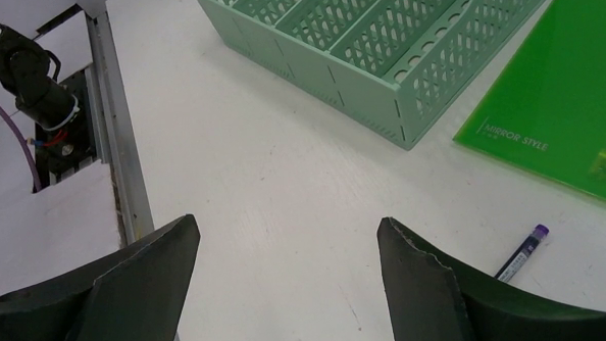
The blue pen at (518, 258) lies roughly 23.1 centimeters from the fingertips.
